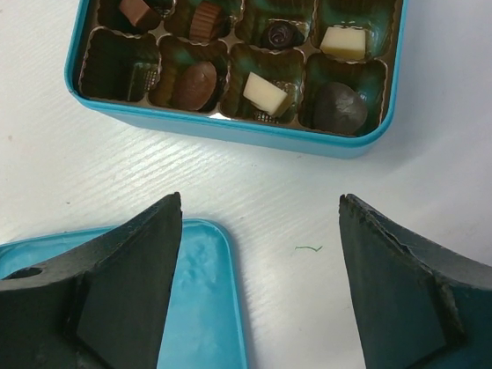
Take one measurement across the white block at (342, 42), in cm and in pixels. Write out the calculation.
Physical span ≈ 2.5 cm
Endpoints: (322, 41), (365, 45)
Span in pixels = sqrt((365 - 322)^2 + (45 - 41)^2) = 43 px
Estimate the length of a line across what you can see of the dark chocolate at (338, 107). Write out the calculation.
Physical span ≈ 3.2 cm
Endpoints: (314, 103), (367, 114)
Span in pixels = sqrt((367 - 314)^2 + (114 - 103)^2) = 54 px
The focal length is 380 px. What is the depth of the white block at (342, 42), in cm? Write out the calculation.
Distance = focal length * physical span / span in pixels = 380 * 2.5 / 43 = 22.1 cm
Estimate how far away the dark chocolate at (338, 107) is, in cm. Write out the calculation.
Distance = focal length * physical span / span in pixels = 380 * 3.2 / 54 = 22.5 cm
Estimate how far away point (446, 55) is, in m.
0.241
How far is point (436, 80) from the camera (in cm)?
24.0
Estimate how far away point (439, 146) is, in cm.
23.5
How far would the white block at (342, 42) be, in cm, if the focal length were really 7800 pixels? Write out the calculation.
Distance = focal length * physical span / span in pixels = 7800 * 2.5 / 43 = 453.5 cm
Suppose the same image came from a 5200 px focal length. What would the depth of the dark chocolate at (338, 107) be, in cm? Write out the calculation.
Distance = focal length * physical span / span in pixels = 5200 * 3.2 / 54 = 308.1 cm
